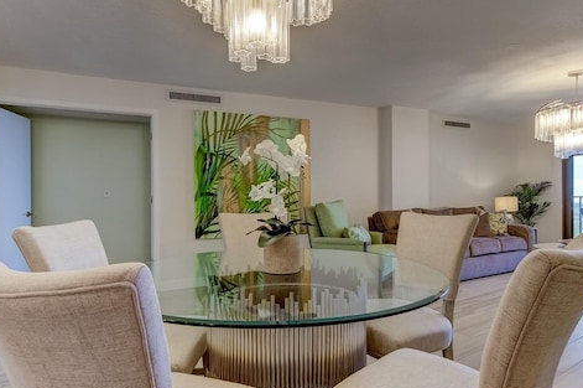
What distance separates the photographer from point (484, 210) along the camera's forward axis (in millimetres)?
6185

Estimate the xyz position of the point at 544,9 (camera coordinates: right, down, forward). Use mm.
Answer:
(1738, -1268, 2460)

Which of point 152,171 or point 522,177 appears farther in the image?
point 522,177

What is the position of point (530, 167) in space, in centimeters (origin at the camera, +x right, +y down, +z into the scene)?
(460, -50, 689)

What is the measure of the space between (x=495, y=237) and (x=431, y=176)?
139 centimetres

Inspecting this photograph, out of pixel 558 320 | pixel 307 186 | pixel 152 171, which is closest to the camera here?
pixel 558 320

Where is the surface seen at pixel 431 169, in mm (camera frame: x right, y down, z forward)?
(2363, -418, 6091)

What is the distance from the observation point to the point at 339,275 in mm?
1851

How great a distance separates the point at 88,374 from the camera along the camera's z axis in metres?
0.65

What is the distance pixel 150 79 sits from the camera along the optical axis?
411 cm

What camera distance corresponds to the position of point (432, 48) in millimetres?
3184

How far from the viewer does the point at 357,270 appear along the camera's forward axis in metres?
1.98

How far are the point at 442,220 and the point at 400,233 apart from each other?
0.34 m

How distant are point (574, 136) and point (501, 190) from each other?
336cm

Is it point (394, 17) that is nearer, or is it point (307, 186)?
point (394, 17)

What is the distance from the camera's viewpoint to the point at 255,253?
8.39 ft

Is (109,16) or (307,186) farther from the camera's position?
(307,186)

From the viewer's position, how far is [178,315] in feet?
4.18

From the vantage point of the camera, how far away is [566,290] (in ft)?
2.57

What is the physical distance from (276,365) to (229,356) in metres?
0.20

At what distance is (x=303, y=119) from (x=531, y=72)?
107 inches

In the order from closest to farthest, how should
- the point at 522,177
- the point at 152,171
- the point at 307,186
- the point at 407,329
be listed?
1. the point at 407,329
2. the point at 152,171
3. the point at 307,186
4. the point at 522,177

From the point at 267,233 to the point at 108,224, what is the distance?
398 centimetres
